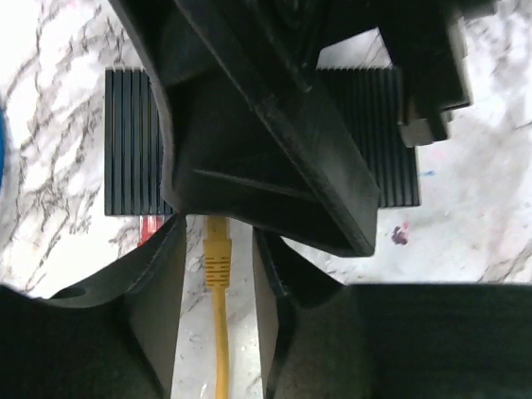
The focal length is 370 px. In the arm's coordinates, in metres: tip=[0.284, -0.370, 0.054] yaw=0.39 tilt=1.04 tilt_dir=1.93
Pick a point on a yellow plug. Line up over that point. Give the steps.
Yellow plug: at (217, 243)
Spot straight below the gripper: (219, 223)
Error right in the image ≈ 0.000 m
Error up in the image ≈ -0.009 m
Image right, in the arm's axes = (cos(yaw), sin(yaw)) = (cos(0.39), sin(0.39)) = (0.925, 0.380)
Image up, in the arm's axes = (-sin(yaw), cos(yaw)) = (-0.380, 0.925)
Move = error right × image right + error up × image up = 0.000 × (0.925, 0.380) + (-0.009) × (-0.380, 0.925) = (0.003, -0.008) m
Goal = tip + move = (0.284, -0.370) + (0.003, -0.008) = (0.287, -0.378) m
Distance to move = √(0.003² + (-0.008)²) = 0.009 m
Lined up to begin with (within 0.02 m)? 0.009 < 0.02, so yes
